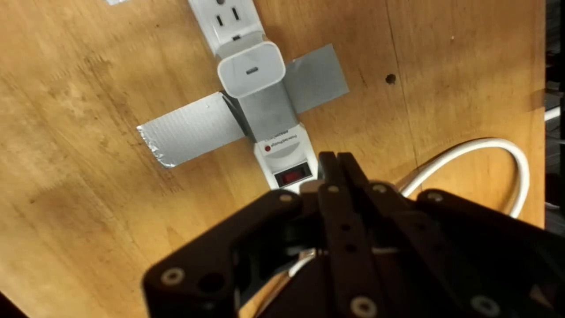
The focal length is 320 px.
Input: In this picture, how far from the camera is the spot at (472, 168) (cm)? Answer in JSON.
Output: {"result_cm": 35.3}
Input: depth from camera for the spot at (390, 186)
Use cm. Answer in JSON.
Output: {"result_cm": 13.6}
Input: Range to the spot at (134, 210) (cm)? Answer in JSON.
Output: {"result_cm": 31.8}
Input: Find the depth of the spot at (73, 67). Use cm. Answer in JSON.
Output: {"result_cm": 26.2}
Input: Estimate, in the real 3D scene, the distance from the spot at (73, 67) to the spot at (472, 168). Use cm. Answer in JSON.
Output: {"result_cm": 39.5}
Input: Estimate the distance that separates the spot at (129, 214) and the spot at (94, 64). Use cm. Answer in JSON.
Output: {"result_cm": 14.2}
